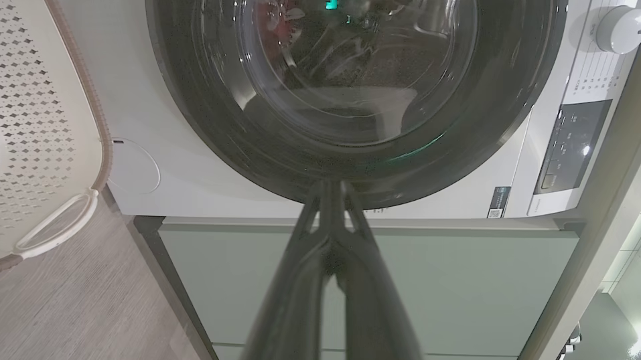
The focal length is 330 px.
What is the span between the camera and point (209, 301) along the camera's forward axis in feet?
2.571

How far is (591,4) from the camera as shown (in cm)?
34.2

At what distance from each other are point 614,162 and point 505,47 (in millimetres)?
276

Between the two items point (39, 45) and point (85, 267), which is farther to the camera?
point (85, 267)

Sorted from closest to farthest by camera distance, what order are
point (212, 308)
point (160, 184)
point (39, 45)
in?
point (39, 45), point (160, 184), point (212, 308)

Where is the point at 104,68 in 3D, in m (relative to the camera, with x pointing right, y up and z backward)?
(-0.311, 0.161, -0.474)

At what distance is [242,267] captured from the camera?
69.3cm

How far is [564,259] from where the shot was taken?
572 mm

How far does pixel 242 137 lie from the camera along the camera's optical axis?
46.5 centimetres

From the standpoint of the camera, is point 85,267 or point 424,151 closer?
point 424,151

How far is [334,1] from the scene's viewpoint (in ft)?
1.319

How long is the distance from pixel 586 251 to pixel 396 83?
458 millimetres

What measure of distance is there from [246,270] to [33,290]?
1.088 ft

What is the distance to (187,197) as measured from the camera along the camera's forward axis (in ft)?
1.951

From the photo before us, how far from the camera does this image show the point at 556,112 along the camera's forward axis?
0.422 metres

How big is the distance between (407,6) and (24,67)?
1.566 ft

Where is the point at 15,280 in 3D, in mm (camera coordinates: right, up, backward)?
(-429, -142, -484)

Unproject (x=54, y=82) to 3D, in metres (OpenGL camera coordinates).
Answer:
(-0.330, 0.121, -0.410)

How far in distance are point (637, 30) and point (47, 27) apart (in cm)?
68.9

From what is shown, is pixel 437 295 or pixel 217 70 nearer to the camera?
pixel 217 70

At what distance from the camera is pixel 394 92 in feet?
1.459

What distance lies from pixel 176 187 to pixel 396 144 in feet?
1.246

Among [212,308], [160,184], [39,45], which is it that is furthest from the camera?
[212,308]
